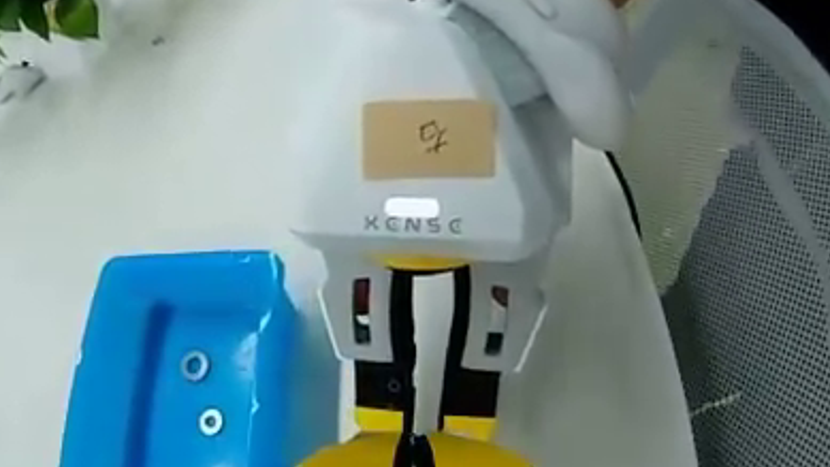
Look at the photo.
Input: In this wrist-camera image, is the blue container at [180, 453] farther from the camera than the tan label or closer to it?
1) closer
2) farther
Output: 2
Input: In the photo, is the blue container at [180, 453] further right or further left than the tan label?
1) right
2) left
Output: 2
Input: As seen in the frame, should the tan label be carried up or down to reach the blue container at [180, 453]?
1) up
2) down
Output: 2
